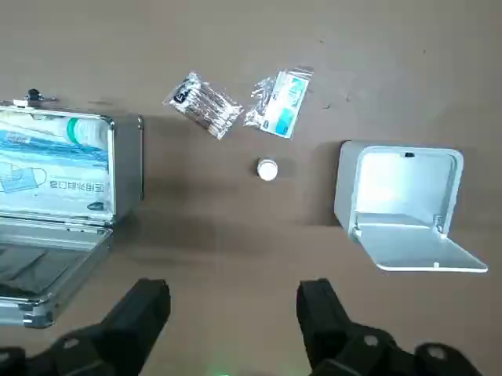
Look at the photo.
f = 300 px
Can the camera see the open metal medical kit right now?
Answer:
Yes
